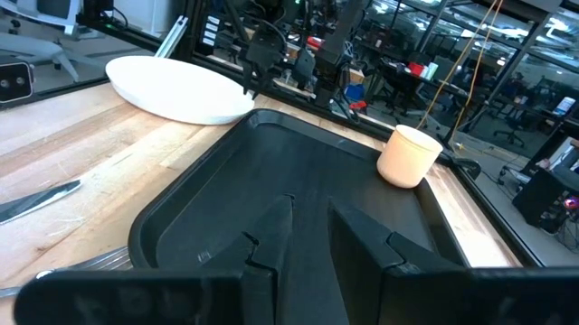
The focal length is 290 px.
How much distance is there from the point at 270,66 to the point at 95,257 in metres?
0.403

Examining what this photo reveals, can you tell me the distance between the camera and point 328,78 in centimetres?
69.9

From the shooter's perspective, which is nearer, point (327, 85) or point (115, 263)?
point (115, 263)

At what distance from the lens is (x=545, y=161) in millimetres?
3276

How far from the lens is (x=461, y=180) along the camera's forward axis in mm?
680

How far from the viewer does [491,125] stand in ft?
11.265

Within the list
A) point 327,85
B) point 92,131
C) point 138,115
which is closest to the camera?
point 92,131

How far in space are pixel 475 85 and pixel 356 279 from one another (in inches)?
145.92

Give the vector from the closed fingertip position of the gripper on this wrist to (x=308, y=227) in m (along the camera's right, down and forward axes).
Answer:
(0.013, 0.057, 0.234)

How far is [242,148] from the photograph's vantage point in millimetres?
454

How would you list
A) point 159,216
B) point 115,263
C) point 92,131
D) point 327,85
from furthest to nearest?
point 327,85 → point 92,131 → point 159,216 → point 115,263

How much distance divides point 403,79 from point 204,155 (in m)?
3.300

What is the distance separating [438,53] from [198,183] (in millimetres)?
3362

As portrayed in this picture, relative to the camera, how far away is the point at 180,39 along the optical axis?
27.75 inches

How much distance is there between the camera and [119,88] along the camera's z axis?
17.43 inches

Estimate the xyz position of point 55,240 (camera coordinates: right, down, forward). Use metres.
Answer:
(-0.184, 0.061, 0.230)

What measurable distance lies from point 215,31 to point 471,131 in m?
3.646

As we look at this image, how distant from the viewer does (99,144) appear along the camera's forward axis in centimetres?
34.5

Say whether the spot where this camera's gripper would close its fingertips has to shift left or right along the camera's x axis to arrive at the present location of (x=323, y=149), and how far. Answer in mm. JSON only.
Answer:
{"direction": "right", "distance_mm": 54}

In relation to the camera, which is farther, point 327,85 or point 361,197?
point 327,85

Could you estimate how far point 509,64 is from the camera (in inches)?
117.33

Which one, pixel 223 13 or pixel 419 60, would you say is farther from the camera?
pixel 419 60

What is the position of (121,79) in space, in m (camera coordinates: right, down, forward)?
(-0.280, -0.140, 0.490)

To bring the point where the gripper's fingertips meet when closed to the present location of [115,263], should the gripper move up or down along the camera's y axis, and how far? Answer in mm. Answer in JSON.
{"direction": "down", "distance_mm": 60}

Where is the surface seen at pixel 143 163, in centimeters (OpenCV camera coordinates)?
(-17.1, 0.1, 34.4)

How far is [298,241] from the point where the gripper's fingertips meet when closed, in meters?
0.219

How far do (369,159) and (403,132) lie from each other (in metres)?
0.089
